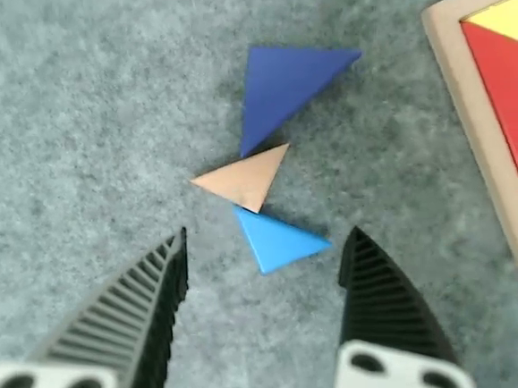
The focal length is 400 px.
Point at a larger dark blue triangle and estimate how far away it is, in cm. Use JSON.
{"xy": [281, 84], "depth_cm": 17.2}
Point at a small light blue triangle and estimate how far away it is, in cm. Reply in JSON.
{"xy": [275, 240], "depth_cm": 17.8}
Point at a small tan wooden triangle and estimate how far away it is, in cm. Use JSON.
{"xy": [247, 179], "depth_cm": 17.9}
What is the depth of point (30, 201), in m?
0.196
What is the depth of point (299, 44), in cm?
17.8
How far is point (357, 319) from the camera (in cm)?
8.7
